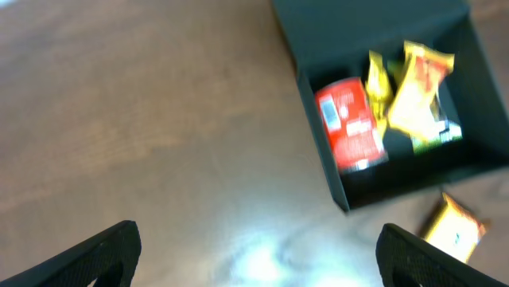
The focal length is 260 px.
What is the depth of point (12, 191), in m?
0.439
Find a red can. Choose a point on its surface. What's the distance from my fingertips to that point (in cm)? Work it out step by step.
Where the fingertips would meet: pixel (254, 235), depth ≈ 9.5 cm
Red can: pixel (355, 143), depth ≈ 30.4 cm
Forward = object depth - fingertip depth = 30.4 - 9.5 = 20.9 cm
Right of the fingertips ≈ 11.8 cm
Down from the fingertips ≈ -3.3 cm
Distance = sqrt(forward^2 + right^2 + down^2) = sqrt(20.9^2 + 11.8^2 + (-3.3)^2) = 24.2 cm
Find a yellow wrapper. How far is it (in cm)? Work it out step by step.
Location: (428, 64)
Opposite edges: (410, 135), (430, 49)
Size in the image = sqrt((430 - 410)^2 + (135 - 49)^2) = 88 px
Real size ≈ 10.9 cm
Distance = focal length * real size / size in the image = 260 * 10.9 / 88 = 32.2 cm
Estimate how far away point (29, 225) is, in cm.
43.2
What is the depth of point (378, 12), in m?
0.292
